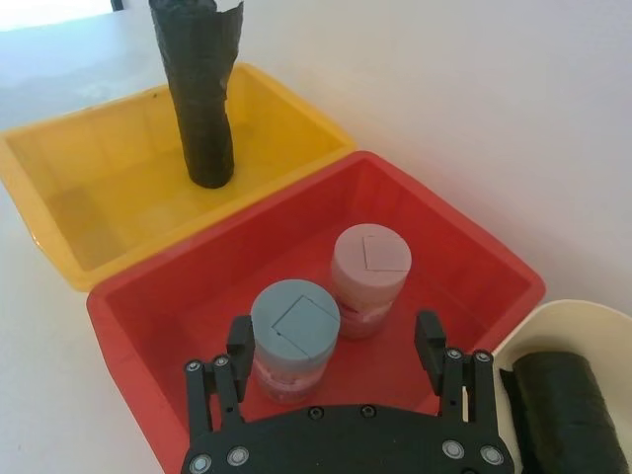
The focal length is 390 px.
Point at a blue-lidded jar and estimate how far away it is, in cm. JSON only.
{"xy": [295, 331], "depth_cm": 20.7}
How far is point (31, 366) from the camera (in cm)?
26.3
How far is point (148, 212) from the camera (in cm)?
35.8
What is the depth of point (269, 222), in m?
0.293
